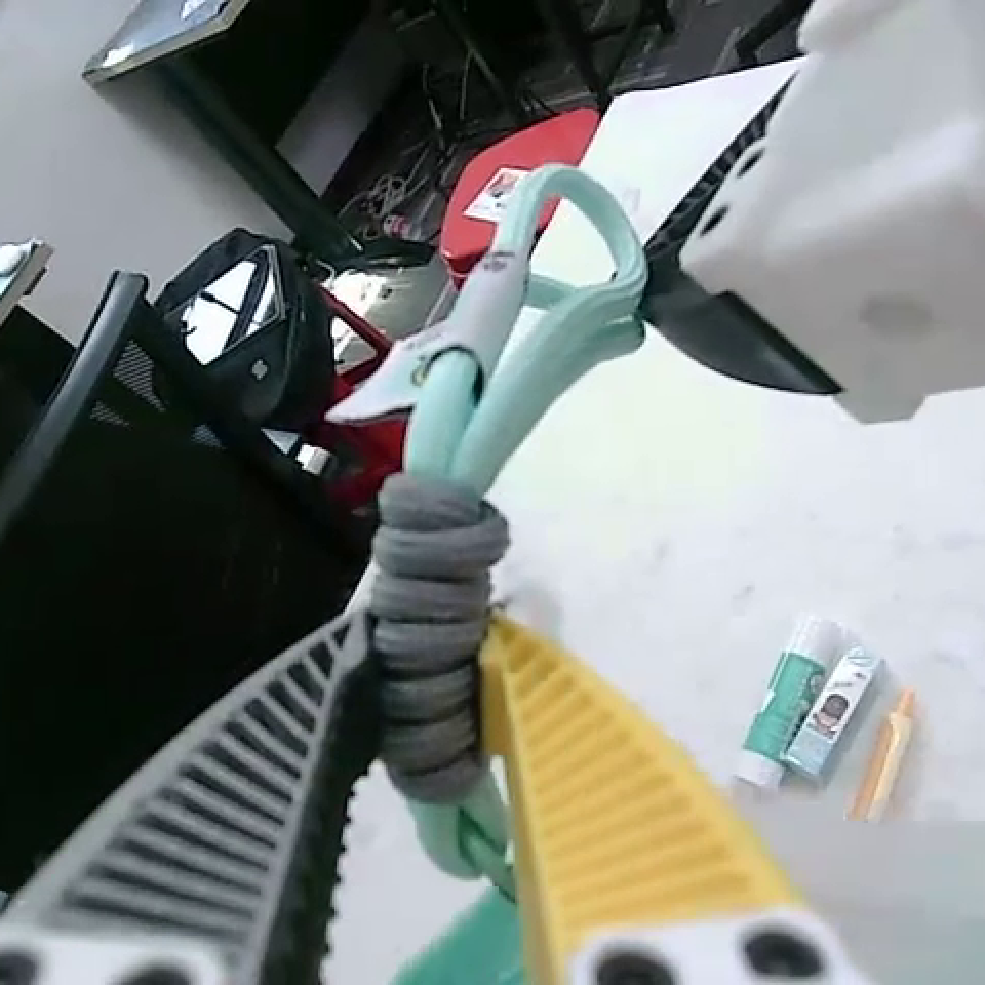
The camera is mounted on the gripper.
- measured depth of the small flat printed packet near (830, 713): 39.0 centimeters
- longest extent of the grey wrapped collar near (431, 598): 4.3 centimeters
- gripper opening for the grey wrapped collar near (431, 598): 1.4 centimeters
